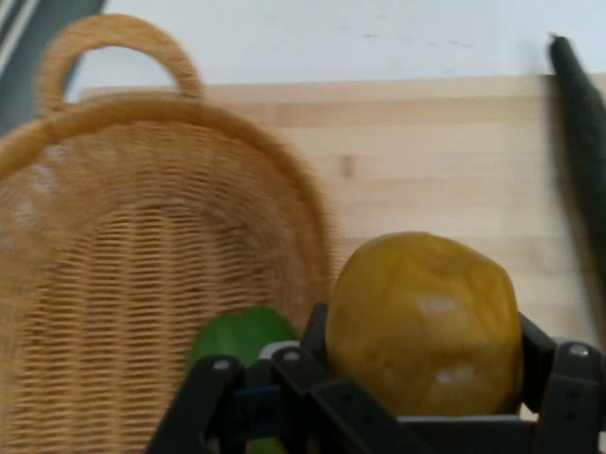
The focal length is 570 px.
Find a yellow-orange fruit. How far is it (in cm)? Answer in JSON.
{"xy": [422, 323], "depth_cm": 13.5}
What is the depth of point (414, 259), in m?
0.15
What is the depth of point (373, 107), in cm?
46.4
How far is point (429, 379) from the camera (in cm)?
13.3
